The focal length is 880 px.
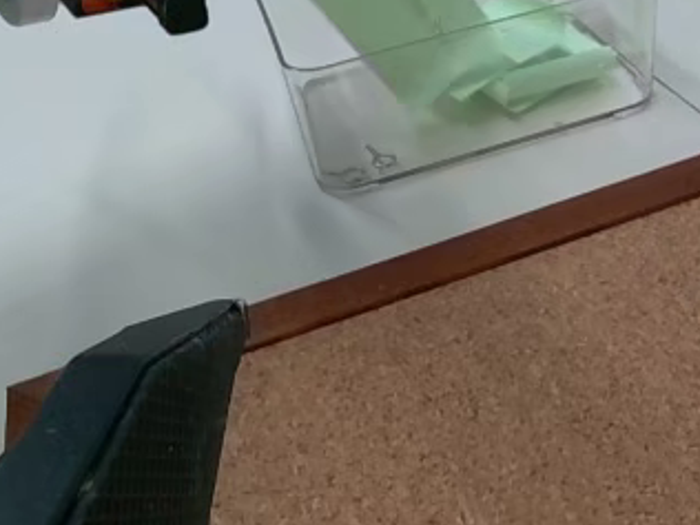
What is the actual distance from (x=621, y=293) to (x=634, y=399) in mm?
42

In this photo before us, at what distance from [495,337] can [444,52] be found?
14.7 cm

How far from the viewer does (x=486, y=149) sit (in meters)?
0.340

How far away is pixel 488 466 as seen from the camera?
218 millimetres

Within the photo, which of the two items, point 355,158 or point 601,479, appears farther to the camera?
point 355,158

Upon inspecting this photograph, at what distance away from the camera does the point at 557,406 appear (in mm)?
227

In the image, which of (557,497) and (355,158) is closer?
(557,497)

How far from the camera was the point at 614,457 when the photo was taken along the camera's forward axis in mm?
211

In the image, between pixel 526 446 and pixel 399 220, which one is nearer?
pixel 526 446

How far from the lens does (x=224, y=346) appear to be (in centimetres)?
9.4

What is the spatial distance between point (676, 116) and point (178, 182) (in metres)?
0.204

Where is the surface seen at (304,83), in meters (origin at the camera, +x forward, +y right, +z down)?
(0.336, -0.016, -0.069)

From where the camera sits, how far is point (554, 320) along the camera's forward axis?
0.252 meters

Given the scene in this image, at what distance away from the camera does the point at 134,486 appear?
7.0 centimetres

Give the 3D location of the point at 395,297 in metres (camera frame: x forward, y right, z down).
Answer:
(0.273, 0.015, 0.011)

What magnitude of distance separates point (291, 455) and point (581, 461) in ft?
0.252

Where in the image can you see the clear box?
(612, 21)

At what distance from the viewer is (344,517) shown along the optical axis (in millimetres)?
217
